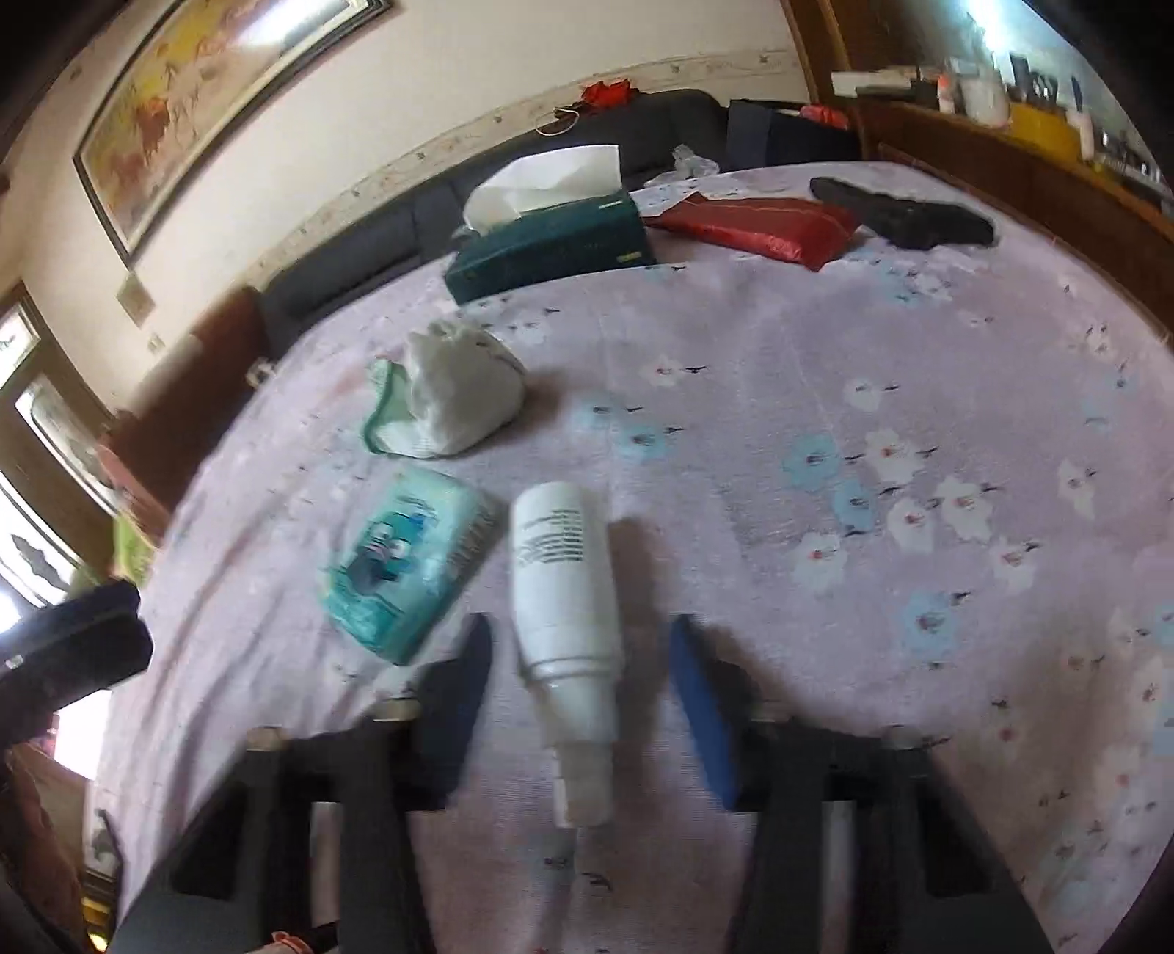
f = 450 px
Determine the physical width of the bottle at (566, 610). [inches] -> 1.1 inches
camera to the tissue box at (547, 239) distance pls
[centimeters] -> 26.1 centimeters
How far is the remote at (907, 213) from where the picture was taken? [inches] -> 8.2 inches
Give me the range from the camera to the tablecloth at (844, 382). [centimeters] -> 16.1 centimeters
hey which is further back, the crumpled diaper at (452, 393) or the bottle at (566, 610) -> the crumpled diaper
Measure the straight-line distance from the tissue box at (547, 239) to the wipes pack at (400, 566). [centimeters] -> 23.0 centimeters
